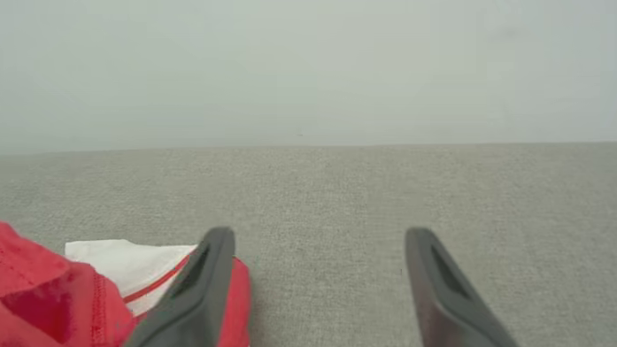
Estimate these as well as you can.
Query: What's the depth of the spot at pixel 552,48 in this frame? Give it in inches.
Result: 20.8 inches
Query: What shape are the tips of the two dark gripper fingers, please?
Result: The tips of the gripper fingers are rounded.
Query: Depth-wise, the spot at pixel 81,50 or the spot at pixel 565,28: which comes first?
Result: The spot at pixel 565,28
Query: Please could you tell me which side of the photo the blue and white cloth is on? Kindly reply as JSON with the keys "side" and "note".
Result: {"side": "left", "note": "The cloth is red and white, not blue and white."}
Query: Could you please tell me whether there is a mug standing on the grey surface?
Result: No, there isn't.
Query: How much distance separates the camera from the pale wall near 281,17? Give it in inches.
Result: 21.7 inches
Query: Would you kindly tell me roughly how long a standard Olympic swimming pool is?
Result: 50 metres
